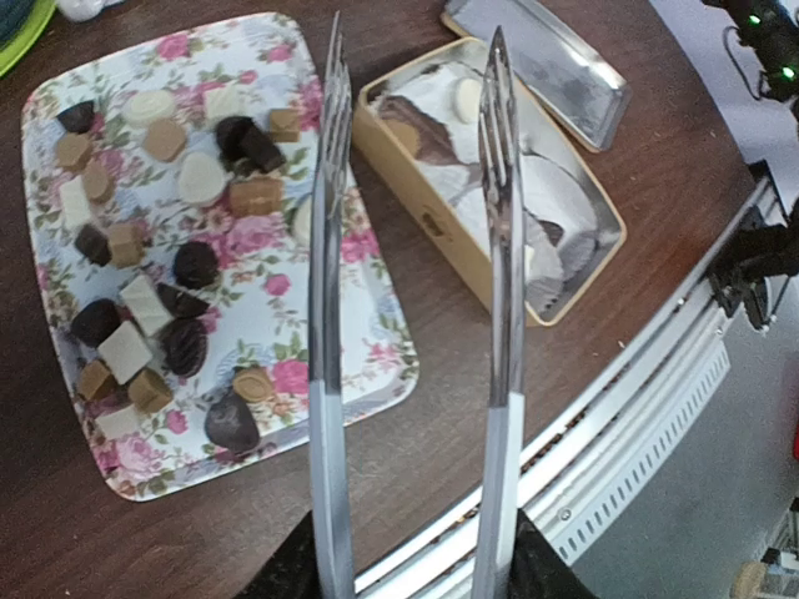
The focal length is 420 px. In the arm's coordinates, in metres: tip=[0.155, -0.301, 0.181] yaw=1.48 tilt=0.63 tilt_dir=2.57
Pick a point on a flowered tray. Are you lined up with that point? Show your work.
Flowered tray: pixel (151, 456)
Spot straight below the gripper: (327, 427)
Error right in the picture ≈ -0.114 m
Error up in the picture ≈ -0.020 m
Picture right, in the arm's axes = (cos(yaw), sin(yaw)) = (cos(1.48), sin(1.48)) = (0.091, 0.996)
Picture up, in the arm's axes = (-sin(yaw), cos(yaw)) = (-0.996, 0.091)
Move = error right · picture right + error up · picture up = -0.114 · (0.091, 0.996) + (-0.020) · (-0.996, 0.091) = (0.010, -0.115) m
Goal = tip + move = (0.155, -0.301) + (0.010, -0.115) = (0.165, -0.416) m
Distance to move = √(0.010² + (-0.115)²) = 0.115 m
Lined up (within 0.02 m)? 0.115 ≥ 0.02, so no
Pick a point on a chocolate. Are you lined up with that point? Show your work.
Chocolate: pixel (95, 321)
Spot straight below the gripper: (327, 427)
Error right in the picture ≈ -0.145 m
Error up in the picture ≈ 0.060 m
Picture right, in the arm's axes = (cos(yaw), sin(yaw)) = (cos(1.48), sin(1.48)) = (0.091, 0.996)
Picture up, in the arm's axes = (-sin(yaw), cos(yaw)) = (-0.996, 0.091)
Move = error right · picture right + error up · picture up = -0.145 · (0.091, 0.996) + 0.060 · (-0.996, 0.091) = (-0.073, -0.139) m
Goal = tip + move = (0.155, -0.301) + (-0.073, -0.139) = (0.082, -0.440) m
Distance to move = √((-0.073)² + (-0.139)²) = 0.157 m
Lined up (within 0.02 m)? 0.157 ≥ 0.02, so no
